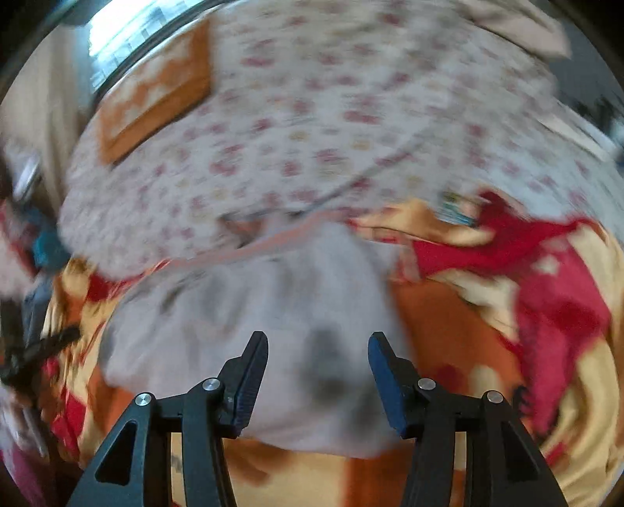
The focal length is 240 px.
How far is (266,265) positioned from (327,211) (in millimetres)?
159

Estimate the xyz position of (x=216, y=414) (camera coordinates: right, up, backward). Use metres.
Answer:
(-0.031, -0.045, -0.064)

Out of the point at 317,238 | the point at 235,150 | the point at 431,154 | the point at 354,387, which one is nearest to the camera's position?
the point at 354,387

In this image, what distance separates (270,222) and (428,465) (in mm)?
337

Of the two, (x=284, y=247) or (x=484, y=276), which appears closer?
(x=484, y=276)

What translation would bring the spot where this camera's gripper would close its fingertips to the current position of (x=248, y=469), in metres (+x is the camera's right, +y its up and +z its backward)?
(-0.057, -0.128, -0.021)

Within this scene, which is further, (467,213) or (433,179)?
(433,179)

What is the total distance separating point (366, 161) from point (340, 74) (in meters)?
0.18

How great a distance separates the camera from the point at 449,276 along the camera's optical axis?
233 millimetres

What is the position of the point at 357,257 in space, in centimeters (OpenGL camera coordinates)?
(4.2, 1.8, -22.8)

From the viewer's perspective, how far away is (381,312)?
182 millimetres

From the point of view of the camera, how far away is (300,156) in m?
0.35

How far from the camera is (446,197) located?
0.31 m

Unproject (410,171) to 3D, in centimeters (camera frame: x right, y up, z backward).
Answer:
(14.8, 15.9, -32.4)

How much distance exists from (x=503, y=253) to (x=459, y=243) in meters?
0.06

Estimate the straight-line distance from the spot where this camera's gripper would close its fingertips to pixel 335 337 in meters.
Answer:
0.05

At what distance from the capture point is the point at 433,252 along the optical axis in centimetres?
25.6

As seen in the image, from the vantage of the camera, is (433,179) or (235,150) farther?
(235,150)

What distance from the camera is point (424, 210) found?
28.8 centimetres

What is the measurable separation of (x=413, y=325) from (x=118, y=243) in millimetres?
697

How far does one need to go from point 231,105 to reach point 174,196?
214 mm

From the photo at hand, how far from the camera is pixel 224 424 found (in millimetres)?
60

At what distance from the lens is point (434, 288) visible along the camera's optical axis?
0.23 meters

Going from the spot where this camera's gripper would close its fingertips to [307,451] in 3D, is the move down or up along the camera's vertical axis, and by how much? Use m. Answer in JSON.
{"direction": "down", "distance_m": 0.087}

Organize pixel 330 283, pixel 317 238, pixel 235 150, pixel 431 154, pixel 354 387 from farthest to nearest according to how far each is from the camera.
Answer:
pixel 235 150 > pixel 431 154 > pixel 317 238 > pixel 330 283 > pixel 354 387

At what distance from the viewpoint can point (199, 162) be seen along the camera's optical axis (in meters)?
0.39

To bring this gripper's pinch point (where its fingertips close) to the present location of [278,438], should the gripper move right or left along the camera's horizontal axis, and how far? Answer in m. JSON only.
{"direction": "left", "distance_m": 0.027}
